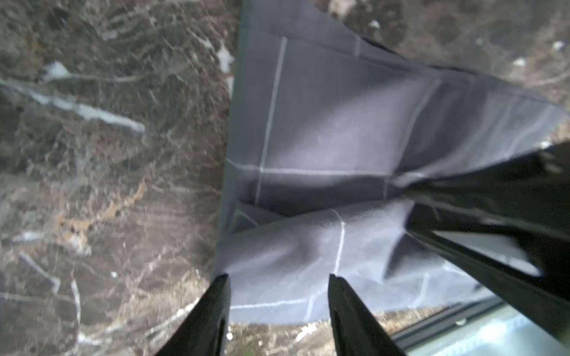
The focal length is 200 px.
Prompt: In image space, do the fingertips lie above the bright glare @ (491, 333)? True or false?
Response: True

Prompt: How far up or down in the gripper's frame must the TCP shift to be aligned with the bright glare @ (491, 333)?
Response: Down: 24.3 cm

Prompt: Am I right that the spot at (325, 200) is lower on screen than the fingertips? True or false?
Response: False

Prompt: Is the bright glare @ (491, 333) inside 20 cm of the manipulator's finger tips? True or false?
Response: False

